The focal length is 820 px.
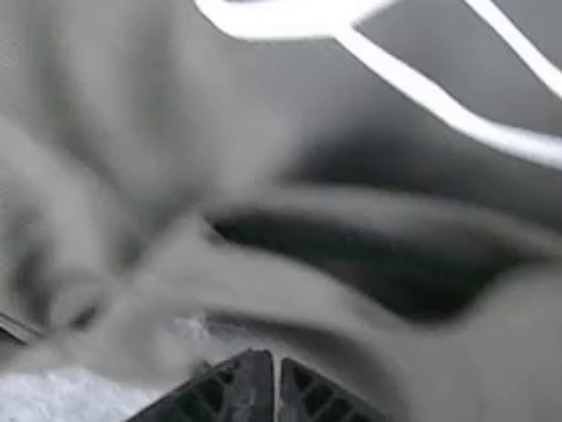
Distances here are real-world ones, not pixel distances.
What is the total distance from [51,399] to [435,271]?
11.1 centimetres

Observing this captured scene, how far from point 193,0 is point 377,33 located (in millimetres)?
31

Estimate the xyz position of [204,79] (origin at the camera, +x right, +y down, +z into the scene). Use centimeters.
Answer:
(-1.3, -2.3, 14.4)

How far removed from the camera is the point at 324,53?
0.450ft

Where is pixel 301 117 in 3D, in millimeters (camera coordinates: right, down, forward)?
(4, -16, 143)

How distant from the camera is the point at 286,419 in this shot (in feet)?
0.403

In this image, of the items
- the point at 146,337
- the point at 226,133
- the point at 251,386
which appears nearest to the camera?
the point at 251,386

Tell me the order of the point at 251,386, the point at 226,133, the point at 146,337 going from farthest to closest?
1. the point at 146,337
2. the point at 226,133
3. the point at 251,386

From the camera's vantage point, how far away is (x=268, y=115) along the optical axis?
144 millimetres

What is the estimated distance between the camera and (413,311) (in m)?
0.154

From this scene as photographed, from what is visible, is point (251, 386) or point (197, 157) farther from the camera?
point (197, 157)

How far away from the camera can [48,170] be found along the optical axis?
15.7 cm

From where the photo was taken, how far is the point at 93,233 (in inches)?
6.37

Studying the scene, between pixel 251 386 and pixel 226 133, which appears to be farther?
pixel 226 133

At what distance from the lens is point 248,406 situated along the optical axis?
4.84 inches

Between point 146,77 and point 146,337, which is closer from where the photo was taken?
point 146,77

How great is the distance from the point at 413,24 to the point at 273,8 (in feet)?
0.076

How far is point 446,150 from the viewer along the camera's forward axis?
140 millimetres

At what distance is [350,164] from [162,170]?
3.5 centimetres

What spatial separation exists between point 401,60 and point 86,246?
72 mm

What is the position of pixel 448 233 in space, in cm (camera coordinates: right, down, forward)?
(3.0, 0.4, 14.6)

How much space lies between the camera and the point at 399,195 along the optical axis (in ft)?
0.475
